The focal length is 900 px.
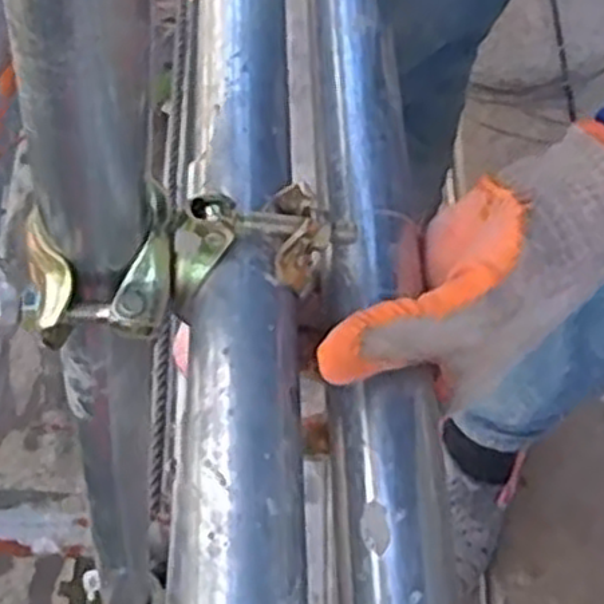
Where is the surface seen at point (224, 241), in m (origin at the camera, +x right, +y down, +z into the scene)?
(-0.033, -0.026, 0.374)

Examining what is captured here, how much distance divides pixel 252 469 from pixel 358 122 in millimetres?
194

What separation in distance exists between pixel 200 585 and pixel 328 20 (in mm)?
311

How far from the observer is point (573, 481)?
96.2 centimetres

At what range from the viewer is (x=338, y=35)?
483 millimetres

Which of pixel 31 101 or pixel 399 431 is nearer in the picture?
pixel 31 101

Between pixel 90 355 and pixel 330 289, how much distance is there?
121 millimetres

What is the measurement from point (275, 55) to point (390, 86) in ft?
0.208

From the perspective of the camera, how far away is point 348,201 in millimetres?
433

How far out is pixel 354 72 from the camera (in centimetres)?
46.7

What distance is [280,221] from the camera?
0.377m

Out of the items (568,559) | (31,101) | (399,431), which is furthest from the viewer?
(568,559)

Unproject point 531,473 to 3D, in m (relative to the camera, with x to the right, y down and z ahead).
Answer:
(0.226, 0.169, 0.954)

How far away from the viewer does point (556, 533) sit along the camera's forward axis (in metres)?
0.937

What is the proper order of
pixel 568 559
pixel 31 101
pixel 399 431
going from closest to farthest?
pixel 31 101 → pixel 399 431 → pixel 568 559

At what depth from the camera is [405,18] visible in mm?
556

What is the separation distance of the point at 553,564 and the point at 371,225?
60.9cm

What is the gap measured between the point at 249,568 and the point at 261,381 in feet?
0.232

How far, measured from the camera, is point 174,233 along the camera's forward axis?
0.382m

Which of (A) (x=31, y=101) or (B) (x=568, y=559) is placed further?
(B) (x=568, y=559)

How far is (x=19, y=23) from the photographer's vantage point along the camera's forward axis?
0.854 feet

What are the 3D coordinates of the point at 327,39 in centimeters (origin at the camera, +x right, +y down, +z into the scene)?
(1.3, -14.4, 48.9)
